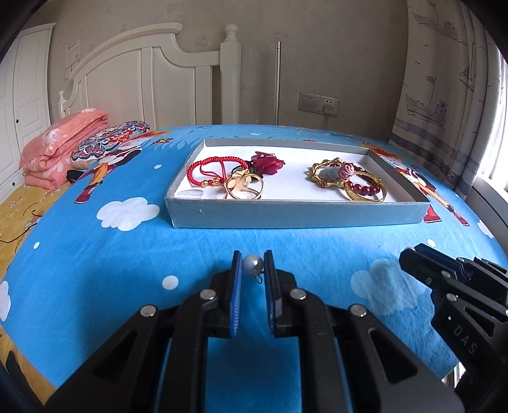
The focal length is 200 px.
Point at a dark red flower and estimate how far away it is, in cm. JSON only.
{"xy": [268, 163], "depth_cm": 24.4}
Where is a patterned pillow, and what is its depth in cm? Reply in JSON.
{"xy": [108, 140], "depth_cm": 51.7}
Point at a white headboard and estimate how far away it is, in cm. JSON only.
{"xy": [152, 79], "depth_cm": 71.5}
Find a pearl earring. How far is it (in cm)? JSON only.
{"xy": [253, 264], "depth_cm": 11.3}
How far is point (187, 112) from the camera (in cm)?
80.3
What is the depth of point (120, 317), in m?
0.095
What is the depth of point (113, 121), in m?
0.860
